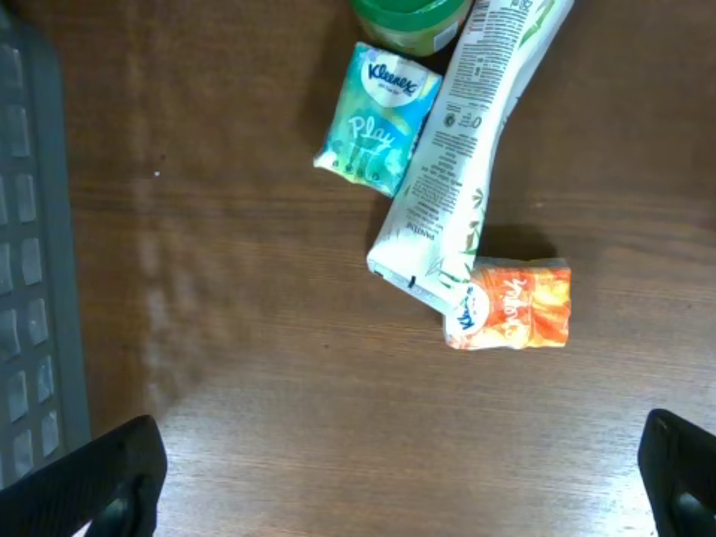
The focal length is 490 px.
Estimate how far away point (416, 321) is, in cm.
32.3
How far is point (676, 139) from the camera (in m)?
0.291
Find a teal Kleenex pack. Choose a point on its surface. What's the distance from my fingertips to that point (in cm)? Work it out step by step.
Where the fingertips would meet: pixel (401, 441), depth ≈ 9.5 cm
Teal Kleenex pack: pixel (379, 121), depth ≈ 26.8 cm
Forward = object depth - fingertip depth = 26.8 - 9.5 = 17.3 cm
Right of the fingertips ≈ -1.4 cm
Down from the fingertips ≈ -11.6 cm
Straight-line distance = sqrt(forward^2 + right^2 + down^2) = sqrt(17.3^2 + (-1.4)^2 + (-11.6)^2) = 20.9 cm
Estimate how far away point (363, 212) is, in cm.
31.2
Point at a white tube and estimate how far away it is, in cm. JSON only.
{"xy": [466, 149], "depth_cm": 25.5}
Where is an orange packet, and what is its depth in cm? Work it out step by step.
Location: (513, 305)
Edges: (469, 303), (570, 303)
Size in the image = 570 - 469 = 101 px
True size ≈ 6.0 cm
Distance = focal length * true size / size in the image = 490 * 6.0 / 101 = 29.1 cm
